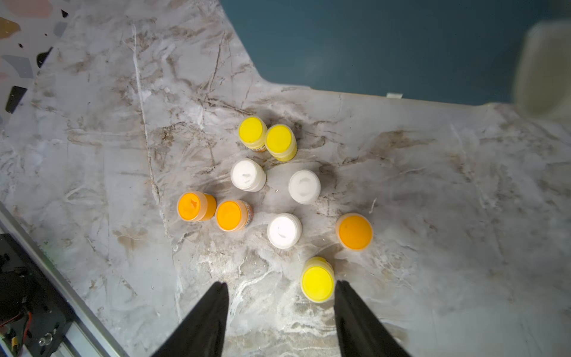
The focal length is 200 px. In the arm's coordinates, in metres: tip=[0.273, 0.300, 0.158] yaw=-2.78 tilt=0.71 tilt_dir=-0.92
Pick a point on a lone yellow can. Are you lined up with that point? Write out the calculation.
Lone yellow can: pixel (318, 280)
Going straight down, the gripper lands at: (311, 252)
Gap right in the image ≈ 0.010 m
Gap up in the image ≈ -0.020 m
Image right, in the arm's axes = (cos(yaw), sin(yaw)) = (cos(-2.78), sin(-2.78)) = (-0.935, -0.354)
Image up, in the arm's axes = (-sin(yaw), cos(yaw)) = (0.354, -0.935)
Move = gap right × image right + gap up × image up = 0.010 × (-0.935, -0.354) + (-0.020) × (0.354, -0.935) = (-0.016, 0.015) m
New position = tip + move = (0.273, 0.300) + (-0.016, 0.015) = (0.257, 0.315) m
Length of the move = √((-0.016)² + 0.015²) = 0.022 m
Lined up (within 0.02 m)? 0.022 ≥ 0.02, so no
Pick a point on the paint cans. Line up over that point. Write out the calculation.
Paint cans: pixel (284, 230)
Going straight down, the gripper lands at: (311, 252)
Gap right in the image ≈ -0.023 m
Gap up in the image ≈ 0.024 m
Image right, in the arm's axes = (cos(yaw), sin(yaw)) = (cos(-2.78), sin(-2.78)) = (-0.935, -0.354)
Image up, in the arm's axes = (-sin(yaw), cos(yaw)) = (0.354, -0.935)
Move = gap right × image right + gap up × image up = -0.023 × (-0.935, -0.354) + 0.024 × (0.354, -0.935) = (0.030, -0.014) m
New position = tip + move = (0.273, 0.300) + (0.030, -0.014) = (0.303, 0.286) m
Length of the move = √(0.030² + (-0.014)²) = 0.033 m
Lined up before moving (within 0.02 m)? 0.033 ≥ 0.02, so no
